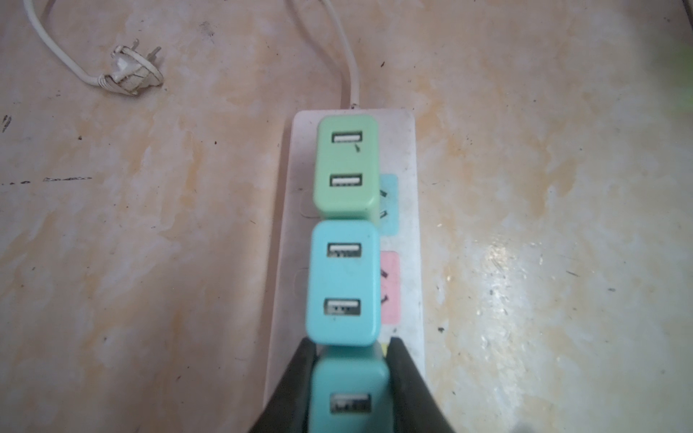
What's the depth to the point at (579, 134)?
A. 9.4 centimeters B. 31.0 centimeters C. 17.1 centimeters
C
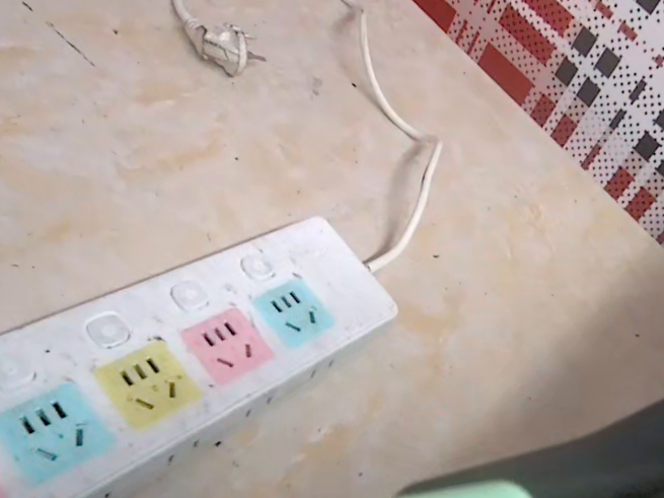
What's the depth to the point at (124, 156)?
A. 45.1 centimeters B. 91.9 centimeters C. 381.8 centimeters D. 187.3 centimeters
A
